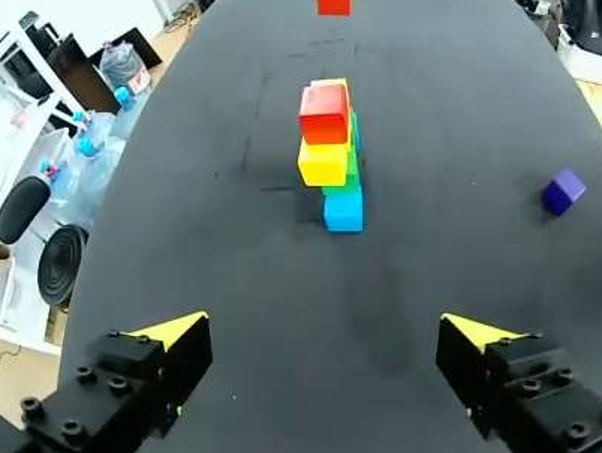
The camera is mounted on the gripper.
(1) Estimate the camera's range to the surface at (x=274, y=401).
Solution: 231 mm
(2) Is the purple cube seen at (x=562, y=192) less than 90 mm from the camera?
Solution: nope
(3) I need to know which of the surface at (x=289, y=434) and the surface at (x=246, y=149) is farther from the camera.
Solution: the surface at (x=246, y=149)
(4) quick check: the surface at (x=128, y=123) or the surface at (x=171, y=228) closer to cam?
Solution: the surface at (x=171, y=228)
